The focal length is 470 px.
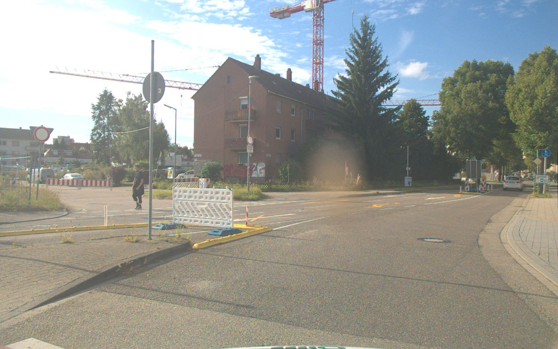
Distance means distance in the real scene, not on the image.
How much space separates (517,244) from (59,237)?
10539 millimetres

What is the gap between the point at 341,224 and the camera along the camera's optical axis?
14507 mm

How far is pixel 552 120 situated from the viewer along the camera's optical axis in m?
34.9

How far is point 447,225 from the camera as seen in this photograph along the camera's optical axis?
15071mm

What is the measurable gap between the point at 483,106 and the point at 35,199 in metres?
56.5

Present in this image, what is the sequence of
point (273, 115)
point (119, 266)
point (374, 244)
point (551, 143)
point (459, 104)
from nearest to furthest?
point (119, 266) → point (374, 244) → point (551, 143) → point (273, 115) → point (459, 104)

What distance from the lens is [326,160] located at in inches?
1944

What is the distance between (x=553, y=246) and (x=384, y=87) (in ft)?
149

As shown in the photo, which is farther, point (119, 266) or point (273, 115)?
point (273, 115)

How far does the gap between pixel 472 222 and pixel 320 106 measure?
44.4 metres

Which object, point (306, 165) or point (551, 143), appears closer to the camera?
point (551, 143)

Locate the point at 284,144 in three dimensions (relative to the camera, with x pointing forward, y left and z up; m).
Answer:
(51.62, -0.07, 2.85)

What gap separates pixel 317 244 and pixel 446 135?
2228 inches

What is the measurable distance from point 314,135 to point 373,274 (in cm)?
5196

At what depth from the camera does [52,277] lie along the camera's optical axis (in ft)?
20.6

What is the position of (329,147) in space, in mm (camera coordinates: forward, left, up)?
(49972, -4860, 2401)

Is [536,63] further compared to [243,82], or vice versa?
[243,82]

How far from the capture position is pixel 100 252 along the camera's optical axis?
776 cm

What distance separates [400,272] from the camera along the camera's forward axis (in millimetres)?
7372

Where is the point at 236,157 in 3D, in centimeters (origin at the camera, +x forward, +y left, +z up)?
(4981, 499, 143)

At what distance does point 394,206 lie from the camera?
22.7m

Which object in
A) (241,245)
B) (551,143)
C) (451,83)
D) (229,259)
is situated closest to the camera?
(229,259)

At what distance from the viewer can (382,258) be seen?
8.60m
